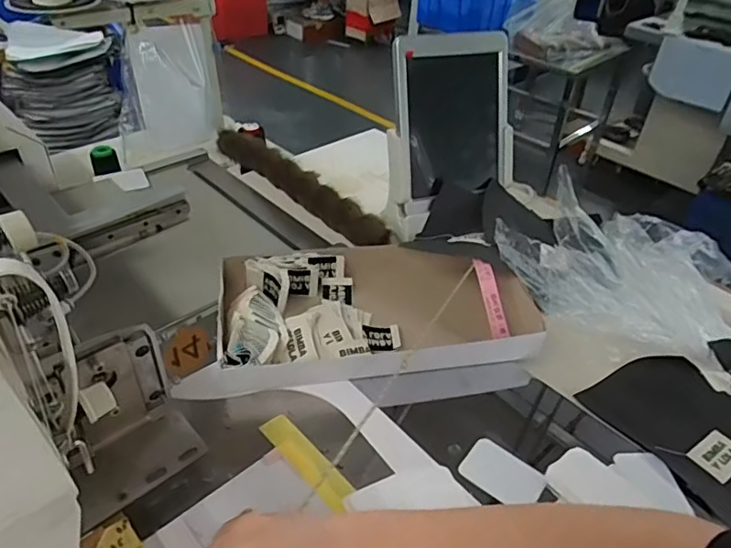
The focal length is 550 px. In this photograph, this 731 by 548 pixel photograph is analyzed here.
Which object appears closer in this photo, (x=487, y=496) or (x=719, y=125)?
(x=487, y=496)

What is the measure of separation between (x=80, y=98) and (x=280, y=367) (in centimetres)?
132.1

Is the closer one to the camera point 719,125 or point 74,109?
point 74,109

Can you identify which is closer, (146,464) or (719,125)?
(146,464)

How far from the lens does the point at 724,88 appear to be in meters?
1.674

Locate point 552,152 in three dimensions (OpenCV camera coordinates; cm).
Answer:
(73.3, -47.5, 215.9)

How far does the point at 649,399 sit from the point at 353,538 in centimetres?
36.7

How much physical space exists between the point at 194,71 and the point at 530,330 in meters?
0.735

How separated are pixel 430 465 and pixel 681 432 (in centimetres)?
26.0

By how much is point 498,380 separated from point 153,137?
0.746m

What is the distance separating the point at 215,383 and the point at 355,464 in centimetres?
14.6

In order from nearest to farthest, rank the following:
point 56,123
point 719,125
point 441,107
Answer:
point 441,107
point 56,123
point 719,125

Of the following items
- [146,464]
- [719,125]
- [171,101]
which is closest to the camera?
[146,464]

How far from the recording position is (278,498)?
1.397 ft

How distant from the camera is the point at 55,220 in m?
0.586

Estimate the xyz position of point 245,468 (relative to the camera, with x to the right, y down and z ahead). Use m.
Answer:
(-0.096, 0.155, 0.438)

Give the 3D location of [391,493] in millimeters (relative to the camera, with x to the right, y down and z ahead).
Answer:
(20, 169, 426)

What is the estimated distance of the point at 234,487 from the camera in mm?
426

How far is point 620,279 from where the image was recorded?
1.907 ft

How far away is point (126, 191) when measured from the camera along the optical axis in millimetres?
761

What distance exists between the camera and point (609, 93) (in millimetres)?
2357

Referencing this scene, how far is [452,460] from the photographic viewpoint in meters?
0.454

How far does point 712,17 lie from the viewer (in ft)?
5.731
